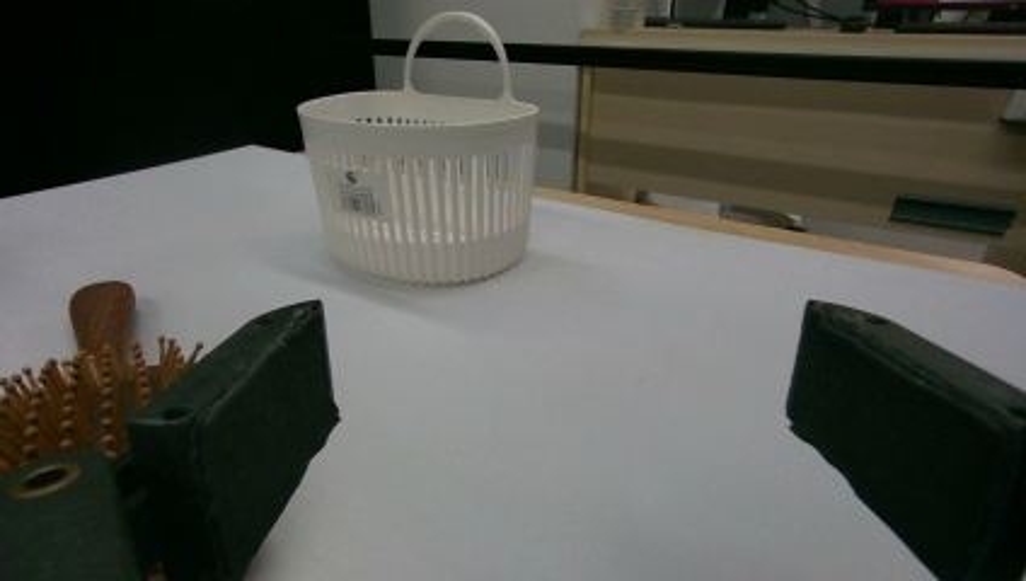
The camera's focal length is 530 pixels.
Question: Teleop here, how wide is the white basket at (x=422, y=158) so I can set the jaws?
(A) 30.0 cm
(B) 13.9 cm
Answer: B

